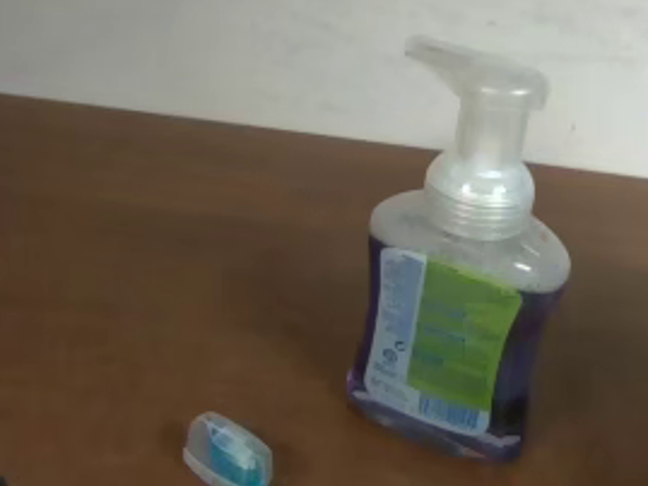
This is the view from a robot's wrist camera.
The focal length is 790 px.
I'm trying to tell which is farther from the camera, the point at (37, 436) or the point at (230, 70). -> The point at (230, 70) is further.
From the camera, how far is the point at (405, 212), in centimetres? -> About 30 cm.
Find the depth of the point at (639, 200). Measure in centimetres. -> 58 cm from the camera.
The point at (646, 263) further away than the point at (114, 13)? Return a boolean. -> false
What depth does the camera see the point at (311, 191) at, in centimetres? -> It's about 54 cm away.
